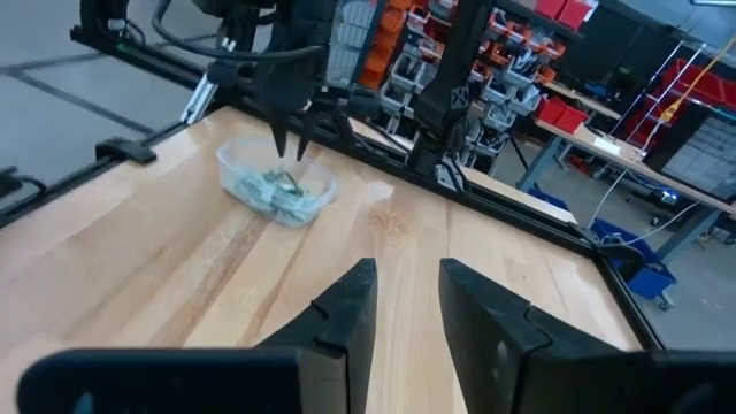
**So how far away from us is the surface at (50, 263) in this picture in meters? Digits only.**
0.30

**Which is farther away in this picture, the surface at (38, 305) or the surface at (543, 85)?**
surface at (543, 85)

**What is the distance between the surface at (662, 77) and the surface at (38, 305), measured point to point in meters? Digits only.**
5.28

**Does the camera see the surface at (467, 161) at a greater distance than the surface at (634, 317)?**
Yep.

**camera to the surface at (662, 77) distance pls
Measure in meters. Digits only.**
3.99

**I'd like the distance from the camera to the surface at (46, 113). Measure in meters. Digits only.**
1.73

